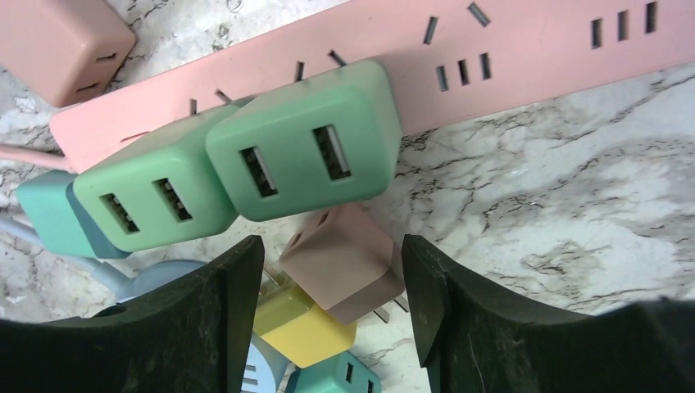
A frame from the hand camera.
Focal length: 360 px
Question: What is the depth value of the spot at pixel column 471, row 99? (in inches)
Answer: 4.3 in.

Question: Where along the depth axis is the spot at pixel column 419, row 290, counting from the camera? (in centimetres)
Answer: 11.9 cm.

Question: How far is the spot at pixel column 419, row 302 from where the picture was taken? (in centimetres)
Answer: 11.9 cm.

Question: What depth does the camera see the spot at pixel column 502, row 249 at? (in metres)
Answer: 0.164 m.

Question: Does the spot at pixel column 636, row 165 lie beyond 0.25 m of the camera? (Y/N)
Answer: N.

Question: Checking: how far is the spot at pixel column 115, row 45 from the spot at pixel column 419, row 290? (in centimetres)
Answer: 14.6 cm.

